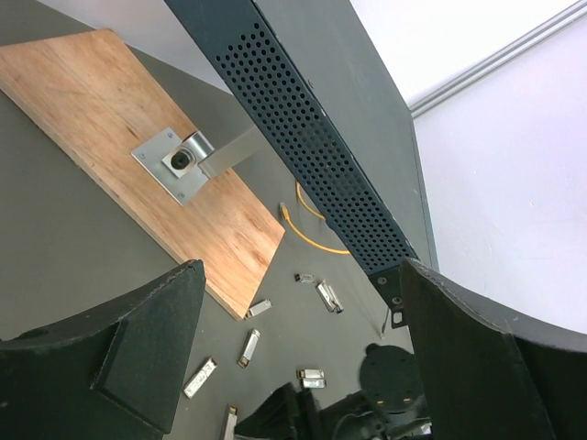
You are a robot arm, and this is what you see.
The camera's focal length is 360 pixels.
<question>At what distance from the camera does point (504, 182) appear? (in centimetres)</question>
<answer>roughly 90.2 centimetres</answer>
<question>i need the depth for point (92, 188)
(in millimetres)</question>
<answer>roughly 427 millimetres</answer>
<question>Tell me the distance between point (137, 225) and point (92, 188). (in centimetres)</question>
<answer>roughly 6.8 centimetres</answer>
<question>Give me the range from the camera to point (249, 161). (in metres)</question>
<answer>roughly 0.709 metres</answer>
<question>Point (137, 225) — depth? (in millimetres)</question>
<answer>roughly 452 millimetres</answer>
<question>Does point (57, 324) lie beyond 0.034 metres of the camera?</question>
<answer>yes</answer>
